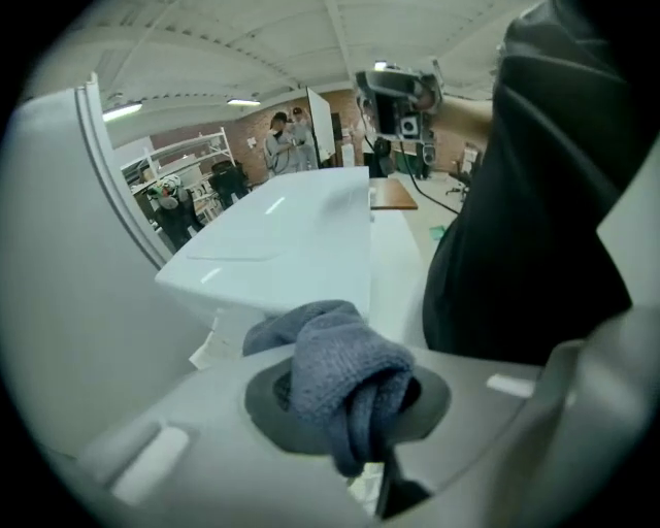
Question: How far away from the viewer does pixel (253, 143) sit? [meters] A rough figure will do.
Answer: 3.6 m

Question: Tell me the distance between the camera and pixel (374, 157). [meters] A rough figure will do.
Answer: 1.7 m

Question: Any idea how far pixel (374, 157) is from pixel (200, 227)? [meters] A rough figure will do.
Answer: 2.2 m

Question: Can you tell how far pixel (218, 166) is from the camera? [meters] A rough figure will do.
Answer: 1.5 m

Question: From where this photo was taken, how far away is pixel (200, 227)? [meters] A rough figure will do.
Answer: 1.4 m

